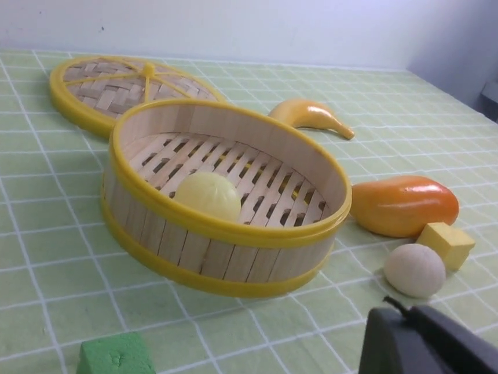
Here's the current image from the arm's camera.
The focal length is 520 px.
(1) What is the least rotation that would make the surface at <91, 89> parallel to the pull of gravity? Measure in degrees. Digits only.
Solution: 76
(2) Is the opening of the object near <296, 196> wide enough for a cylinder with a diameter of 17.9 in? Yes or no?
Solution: no
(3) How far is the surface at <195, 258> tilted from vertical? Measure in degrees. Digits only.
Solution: 2
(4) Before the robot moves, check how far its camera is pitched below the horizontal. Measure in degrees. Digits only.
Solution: 29
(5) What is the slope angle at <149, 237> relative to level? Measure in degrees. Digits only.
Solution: 88
